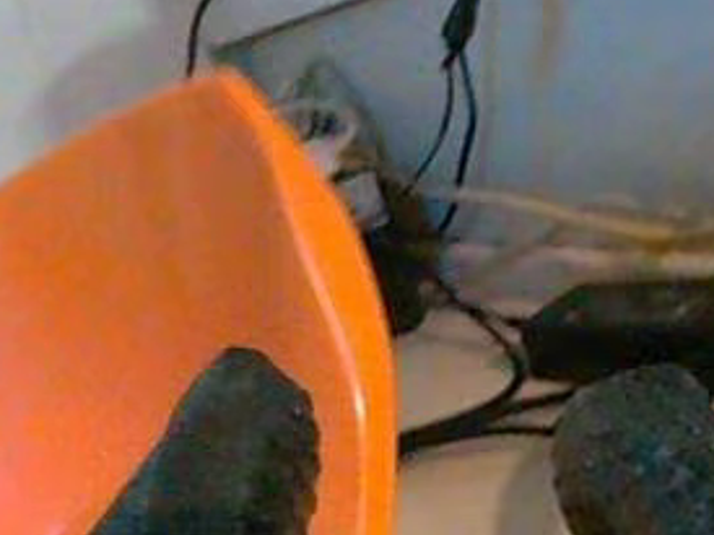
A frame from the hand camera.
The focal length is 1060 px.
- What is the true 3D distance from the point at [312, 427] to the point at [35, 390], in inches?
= 6.3
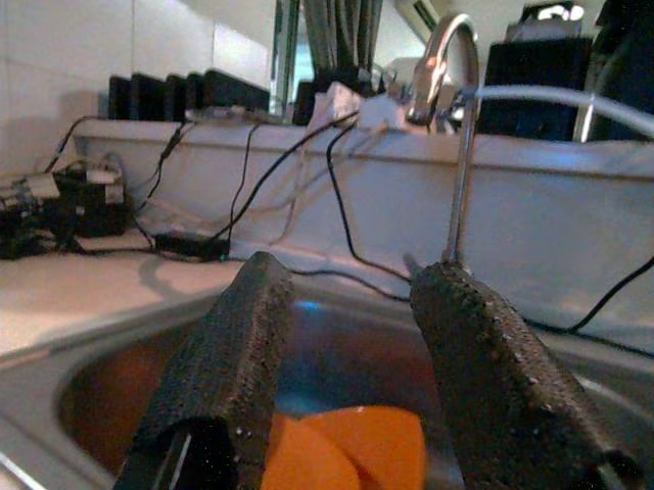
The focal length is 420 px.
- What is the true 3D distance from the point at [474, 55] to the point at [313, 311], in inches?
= 13.9
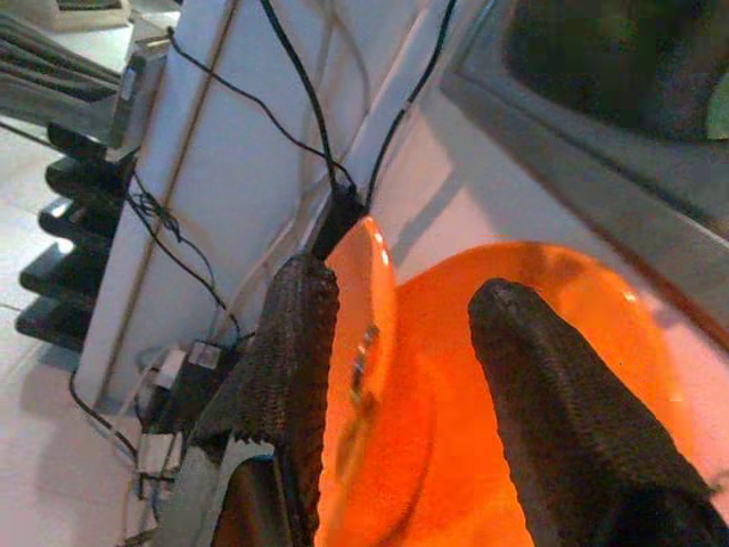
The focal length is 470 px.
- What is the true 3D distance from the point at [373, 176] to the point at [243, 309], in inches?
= 10.2
